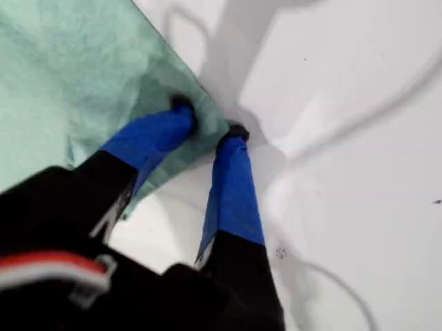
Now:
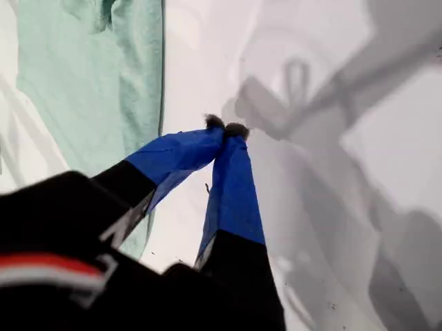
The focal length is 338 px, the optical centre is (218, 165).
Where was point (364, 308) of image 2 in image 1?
out of view
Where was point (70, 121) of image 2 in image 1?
out of view
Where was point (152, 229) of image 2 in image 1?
out of view
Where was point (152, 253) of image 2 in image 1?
out of view
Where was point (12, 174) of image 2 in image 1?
out of view
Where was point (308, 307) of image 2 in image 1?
out of view
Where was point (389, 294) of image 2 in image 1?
out of view
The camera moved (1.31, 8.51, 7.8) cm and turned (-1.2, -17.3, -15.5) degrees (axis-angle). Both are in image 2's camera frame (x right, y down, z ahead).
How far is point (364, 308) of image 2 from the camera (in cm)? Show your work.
In image 1: out of view, so can't triangulate
Estimated depth ≈ 16.6 cm
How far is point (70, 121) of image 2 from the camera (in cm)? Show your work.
In image 1: out of view, so can't triangulate
Estimated depth ≈ 34.9 cm
